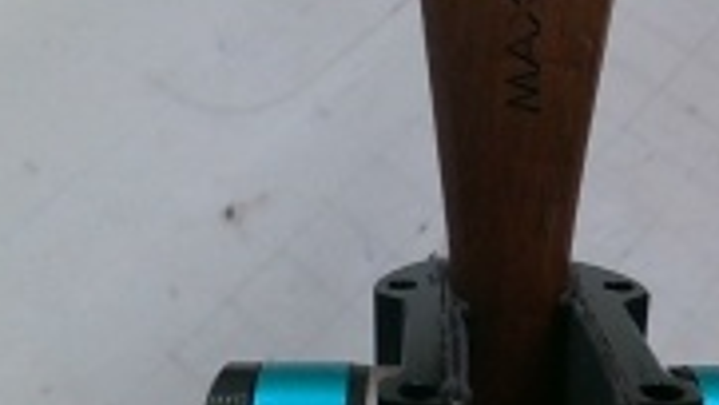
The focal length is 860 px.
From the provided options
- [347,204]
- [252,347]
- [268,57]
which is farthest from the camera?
[268,57]

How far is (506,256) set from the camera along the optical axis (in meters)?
0.091

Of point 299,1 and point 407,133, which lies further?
point 299,1

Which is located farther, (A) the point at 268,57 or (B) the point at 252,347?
(A) the point at 268,57

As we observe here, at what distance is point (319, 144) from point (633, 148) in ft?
0.300

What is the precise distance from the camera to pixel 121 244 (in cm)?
23.2

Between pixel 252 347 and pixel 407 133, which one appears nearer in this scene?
pixel 252 347

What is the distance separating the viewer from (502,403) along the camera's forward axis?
0.099 metres

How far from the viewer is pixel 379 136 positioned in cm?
25.2

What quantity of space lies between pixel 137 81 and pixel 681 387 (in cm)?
21.4

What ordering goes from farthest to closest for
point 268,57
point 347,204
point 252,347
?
point 268,57, point 347,204, point 252,347

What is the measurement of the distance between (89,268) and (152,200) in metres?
0.025

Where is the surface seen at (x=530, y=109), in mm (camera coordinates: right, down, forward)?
(16, -9, 82)

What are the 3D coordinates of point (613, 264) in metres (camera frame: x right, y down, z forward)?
(0.070, 0.017, 0.231)

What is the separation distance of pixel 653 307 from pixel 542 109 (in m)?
0.159

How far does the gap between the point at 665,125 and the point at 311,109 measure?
0.345 ft

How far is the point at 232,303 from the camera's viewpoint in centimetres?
22.4

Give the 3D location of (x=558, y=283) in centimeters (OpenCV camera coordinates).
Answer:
(2.3, 0.9, 9.6)

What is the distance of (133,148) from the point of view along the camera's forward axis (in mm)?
248

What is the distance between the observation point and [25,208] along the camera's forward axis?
0.780 feet

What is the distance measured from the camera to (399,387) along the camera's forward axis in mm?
77

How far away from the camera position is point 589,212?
239 mm
